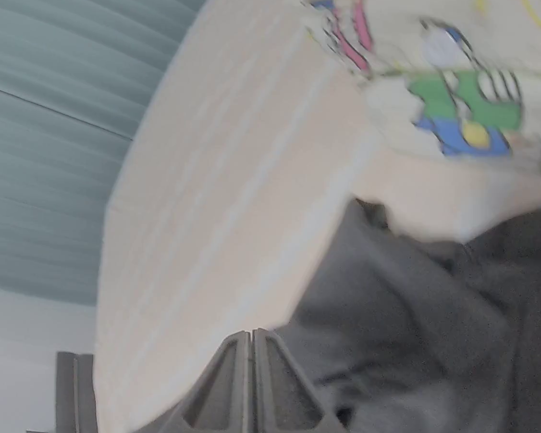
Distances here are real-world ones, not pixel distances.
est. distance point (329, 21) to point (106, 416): 80 centimeters.
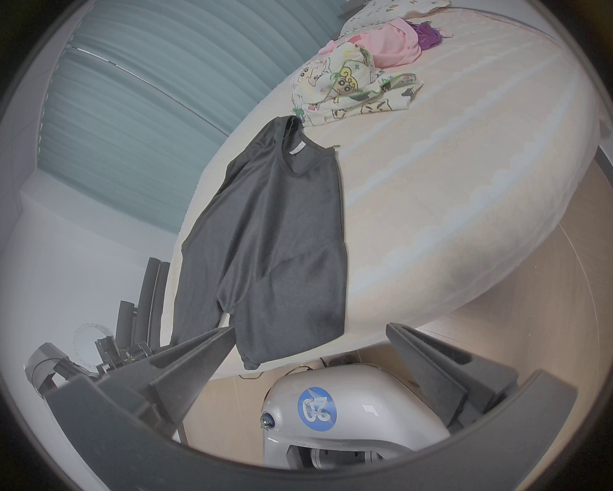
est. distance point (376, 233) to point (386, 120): 16 centimeters.
